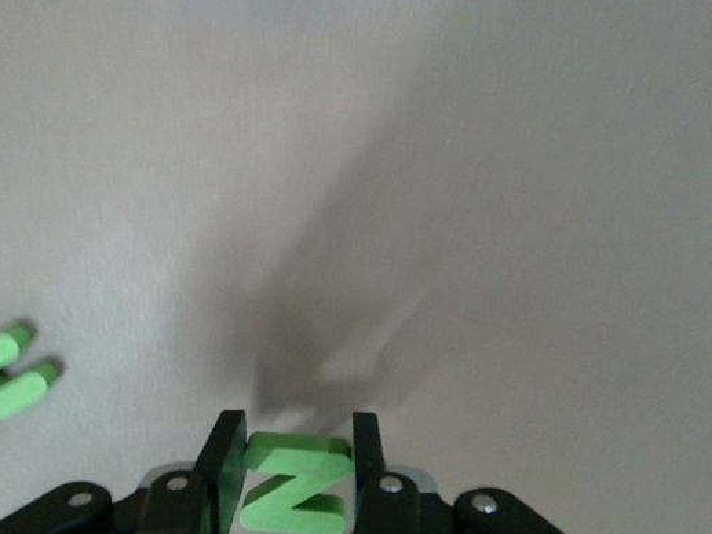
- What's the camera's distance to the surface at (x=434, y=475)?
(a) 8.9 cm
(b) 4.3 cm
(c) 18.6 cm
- (c)
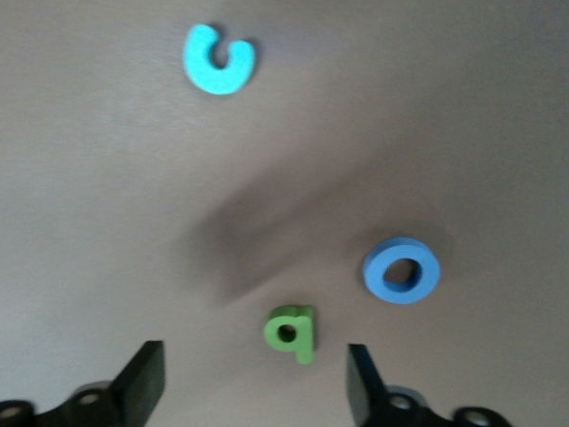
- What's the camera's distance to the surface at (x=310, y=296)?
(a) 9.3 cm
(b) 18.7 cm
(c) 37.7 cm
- (b)
